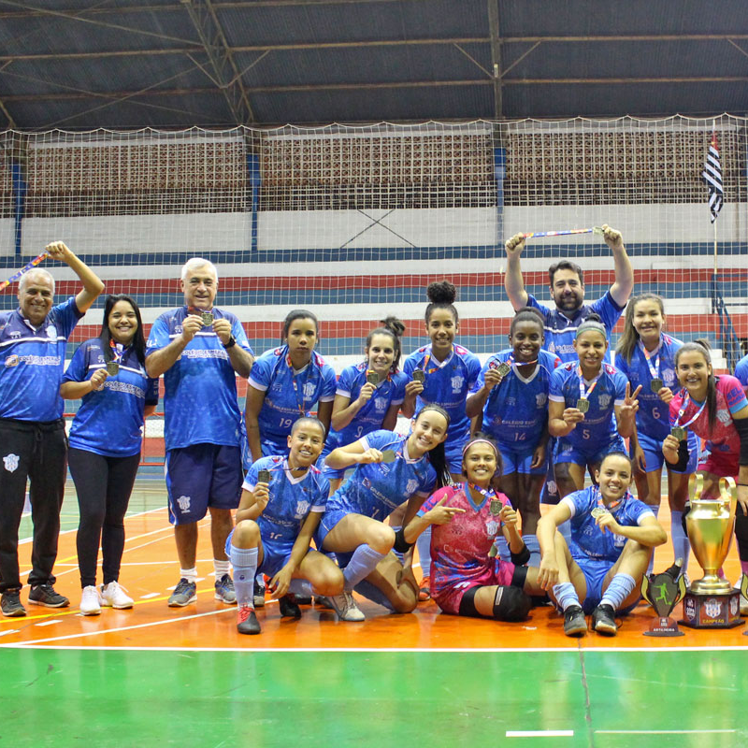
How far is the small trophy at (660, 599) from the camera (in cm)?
453.1
